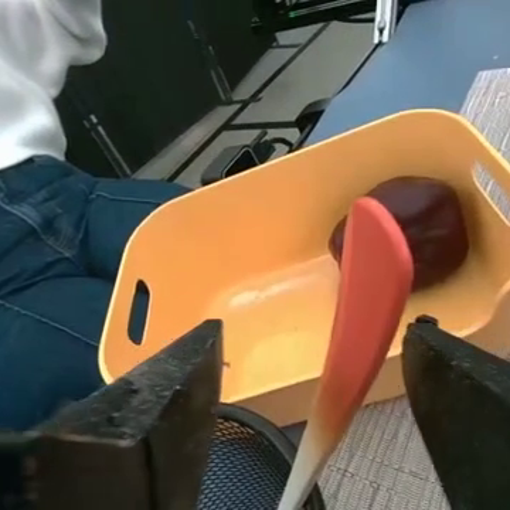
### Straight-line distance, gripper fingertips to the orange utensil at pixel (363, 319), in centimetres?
3.6

